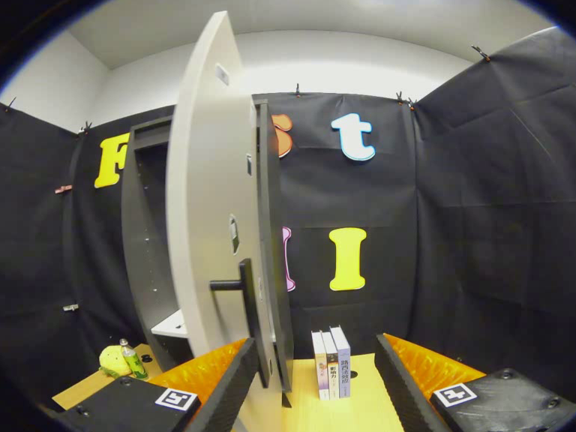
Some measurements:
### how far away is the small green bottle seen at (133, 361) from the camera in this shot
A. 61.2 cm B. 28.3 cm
A

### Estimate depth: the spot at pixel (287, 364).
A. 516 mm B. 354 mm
A

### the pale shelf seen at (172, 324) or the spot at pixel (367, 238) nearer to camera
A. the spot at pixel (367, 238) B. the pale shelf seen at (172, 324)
B

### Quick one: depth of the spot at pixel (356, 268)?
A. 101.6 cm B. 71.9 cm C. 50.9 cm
A

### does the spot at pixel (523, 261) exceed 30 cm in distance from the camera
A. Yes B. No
A

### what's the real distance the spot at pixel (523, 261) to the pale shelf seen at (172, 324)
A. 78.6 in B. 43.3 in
B

